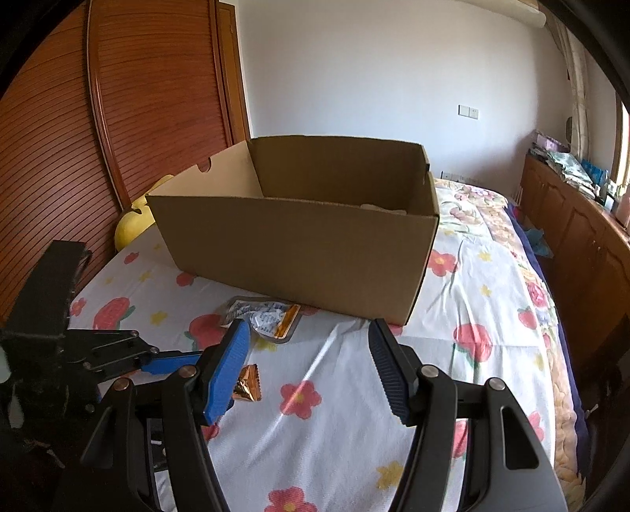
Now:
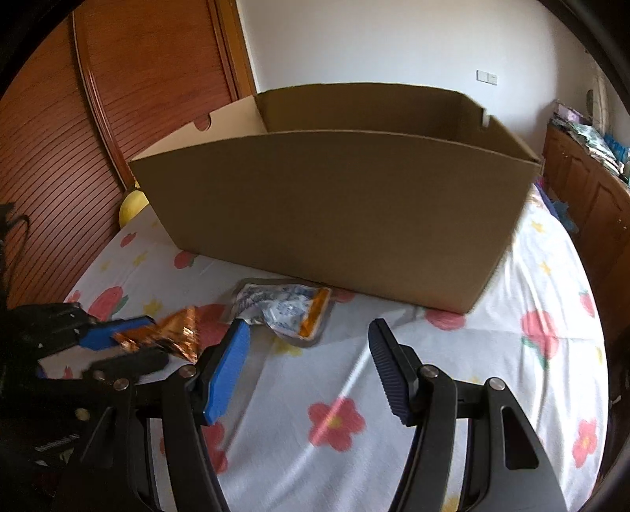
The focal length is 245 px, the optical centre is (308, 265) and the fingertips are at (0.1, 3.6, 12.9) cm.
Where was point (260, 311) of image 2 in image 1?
[248, 318]
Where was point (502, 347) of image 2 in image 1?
[434, 351]
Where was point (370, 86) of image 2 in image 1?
[344, 139]
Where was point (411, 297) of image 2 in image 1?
[359, 312]
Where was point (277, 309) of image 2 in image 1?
[260, 317]
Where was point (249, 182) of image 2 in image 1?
[245, 228]
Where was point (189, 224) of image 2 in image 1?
[193, 252]
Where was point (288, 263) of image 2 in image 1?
[270, 286]
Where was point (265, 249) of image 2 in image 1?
[252, 275]
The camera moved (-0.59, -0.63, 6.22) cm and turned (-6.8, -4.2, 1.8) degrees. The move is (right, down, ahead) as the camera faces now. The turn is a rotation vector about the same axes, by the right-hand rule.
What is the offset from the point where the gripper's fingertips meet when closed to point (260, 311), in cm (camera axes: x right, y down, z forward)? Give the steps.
Match in image 1: (248, 318)
Lens distortion: too large to triangulate
Depth ≈ 15.2 cm
Right of the camera = (x − centre x) × depth / focal length = (260 − 308) × 15.2 / 245 = -3.0 cm
Down from the camera = (y − centre y) × depth / focal length = (311 − 265) × 15.2 / 245 = 2.9 cm
From the fingertips = (right, down, depth) − fingertips = (-3.0, 2.9, 15.2) − (0.1, 3.6, 12.9) = (-3.1, -0.7, 2.3) cm
Would the fingertips close on that exact spot? no
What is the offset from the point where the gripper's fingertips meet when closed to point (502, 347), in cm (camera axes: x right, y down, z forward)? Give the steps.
Match in image 1: (434, 351)
Lens distortion: too large to triangulate
Depth ≈ 11.6 cm
Right of the camera ≈ 12.8 cm
Down from the camera ≈ 5.4 cm
From the fingertips = (right, down, depth) − fingertips = (12.8, 5.4, 11.6) − (0.1, 3.6, 12.9) = (12.7, 1.8, -1.3) cm
Would the fingertips close on that exact spot? no
